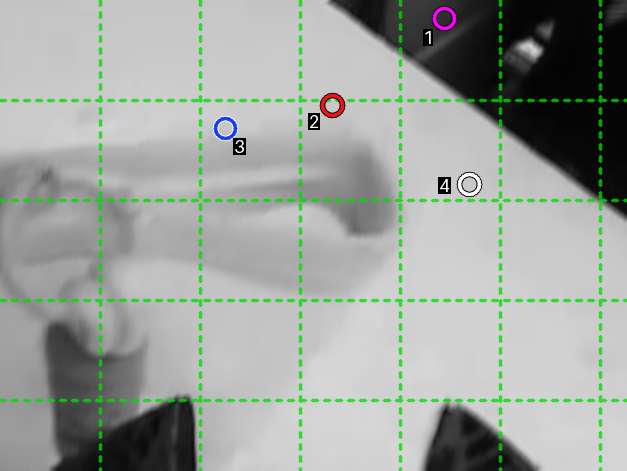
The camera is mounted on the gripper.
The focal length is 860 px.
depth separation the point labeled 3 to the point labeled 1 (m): 0.830
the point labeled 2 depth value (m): 0.506
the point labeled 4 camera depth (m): 0.492
